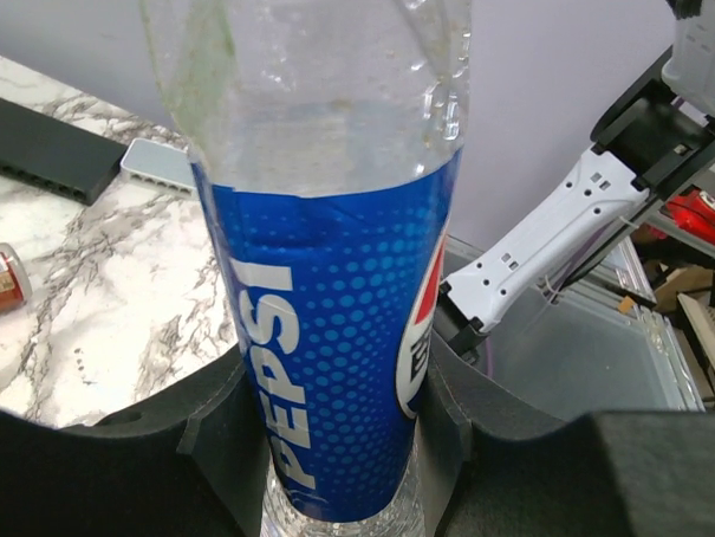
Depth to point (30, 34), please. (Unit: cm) 66.6 centimetres
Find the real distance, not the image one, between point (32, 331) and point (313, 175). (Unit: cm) 48.0 centimetres
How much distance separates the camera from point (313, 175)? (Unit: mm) 65 millimetres
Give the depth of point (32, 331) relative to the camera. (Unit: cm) 43.4 centimetres
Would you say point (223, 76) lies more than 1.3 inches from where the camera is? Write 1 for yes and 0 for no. 1
